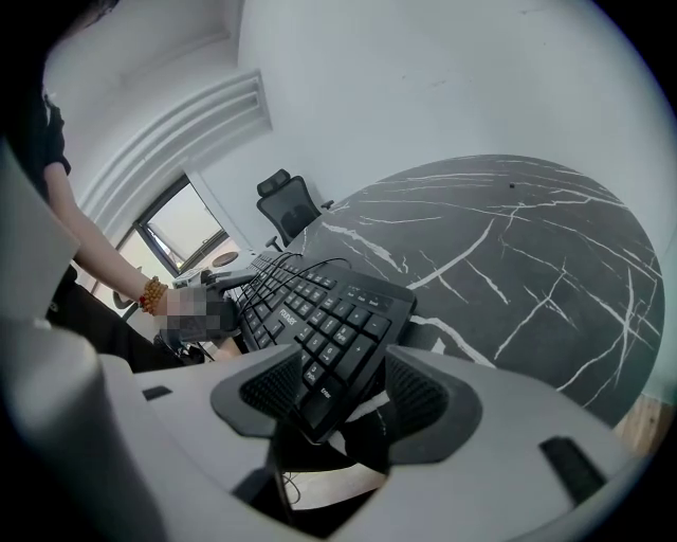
please estimate depth for the point at 427,216
=> 248 mm
Which sits in front relative to the camera, the point at 282,389 or the point at 355,319?
=> The point at 282,389
please estimate depth for the point at 361,389
=> 90 mm
